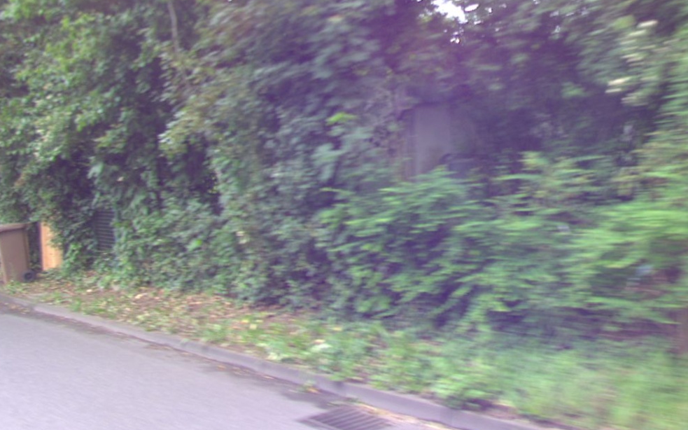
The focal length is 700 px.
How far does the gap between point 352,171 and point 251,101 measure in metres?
1.37

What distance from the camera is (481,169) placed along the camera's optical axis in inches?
290

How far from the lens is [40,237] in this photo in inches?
496

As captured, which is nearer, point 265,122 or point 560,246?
point 560,246

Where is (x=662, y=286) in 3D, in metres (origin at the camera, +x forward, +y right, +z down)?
(4.77, 2.27, 0.50)

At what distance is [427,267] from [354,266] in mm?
876

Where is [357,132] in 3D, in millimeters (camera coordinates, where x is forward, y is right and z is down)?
(5433, 120, -625)

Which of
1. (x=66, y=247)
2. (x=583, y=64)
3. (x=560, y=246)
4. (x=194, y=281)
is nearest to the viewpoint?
(x=560, y=246)

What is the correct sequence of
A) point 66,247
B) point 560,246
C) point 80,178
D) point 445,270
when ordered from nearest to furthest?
point 560,246 → point 445,270 → point 80,178 → point 66,247

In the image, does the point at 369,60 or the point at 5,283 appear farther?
the point at 5,283

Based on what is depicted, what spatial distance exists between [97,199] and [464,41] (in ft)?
17.9

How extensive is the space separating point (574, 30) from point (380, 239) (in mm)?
2926

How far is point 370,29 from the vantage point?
18.8ft

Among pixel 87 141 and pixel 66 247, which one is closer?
pixel 87 141

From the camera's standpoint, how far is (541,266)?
193 inches

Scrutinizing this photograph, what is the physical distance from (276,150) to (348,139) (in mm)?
1244

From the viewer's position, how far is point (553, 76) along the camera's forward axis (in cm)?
694

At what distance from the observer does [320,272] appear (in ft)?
21.8

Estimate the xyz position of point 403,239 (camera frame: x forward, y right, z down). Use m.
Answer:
(5.65, 0.49, 0.19)

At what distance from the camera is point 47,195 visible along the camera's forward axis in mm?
10899

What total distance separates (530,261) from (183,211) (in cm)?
501

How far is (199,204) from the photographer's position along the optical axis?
28.7 ft

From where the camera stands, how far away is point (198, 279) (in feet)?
28.2
